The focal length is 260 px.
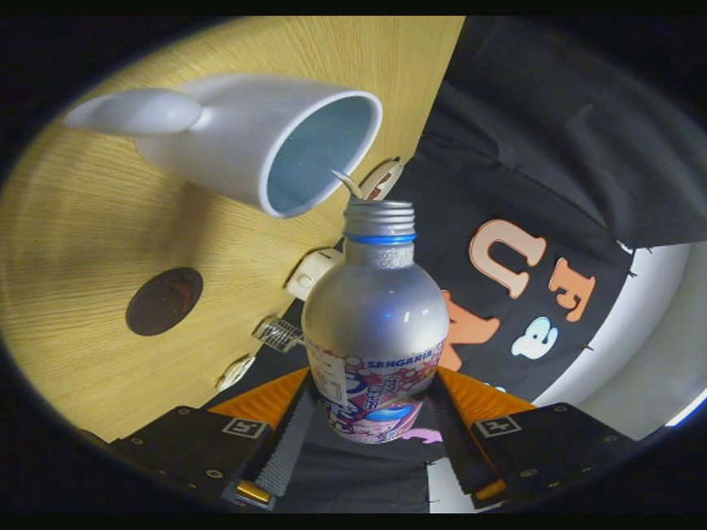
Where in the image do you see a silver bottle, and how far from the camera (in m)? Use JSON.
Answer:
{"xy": [375, 322], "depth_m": 0.095}

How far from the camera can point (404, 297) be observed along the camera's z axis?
99mm

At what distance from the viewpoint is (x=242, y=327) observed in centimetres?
45.1

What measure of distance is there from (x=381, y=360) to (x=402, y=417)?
0.210 ft

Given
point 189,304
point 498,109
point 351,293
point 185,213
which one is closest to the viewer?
point 351,293

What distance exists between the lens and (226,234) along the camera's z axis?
24.5 cm

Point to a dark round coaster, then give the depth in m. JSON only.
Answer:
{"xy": [164, 301], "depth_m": 0.202}

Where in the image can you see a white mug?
(260,139)

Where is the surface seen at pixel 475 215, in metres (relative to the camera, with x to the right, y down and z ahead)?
(0.404, -0.190, 0.791)

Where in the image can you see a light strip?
[693,404]

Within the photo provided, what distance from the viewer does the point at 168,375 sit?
26.5 cm

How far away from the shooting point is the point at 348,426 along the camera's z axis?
12.6 centimetres

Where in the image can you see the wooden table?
(81, 232)

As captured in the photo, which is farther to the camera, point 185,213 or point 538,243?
point 538,243

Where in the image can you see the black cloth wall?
(569, 175)

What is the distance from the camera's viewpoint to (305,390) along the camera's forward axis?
116 millimetres

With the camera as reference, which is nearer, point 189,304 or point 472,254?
point 189,304

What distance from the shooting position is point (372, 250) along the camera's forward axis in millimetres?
101

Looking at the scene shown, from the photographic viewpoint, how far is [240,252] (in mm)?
292

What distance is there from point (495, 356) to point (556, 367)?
37.0 centimetres

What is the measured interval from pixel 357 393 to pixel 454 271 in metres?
0.757

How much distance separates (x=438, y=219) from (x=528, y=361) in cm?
69.8

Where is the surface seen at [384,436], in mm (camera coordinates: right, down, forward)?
(18, 125, 130)
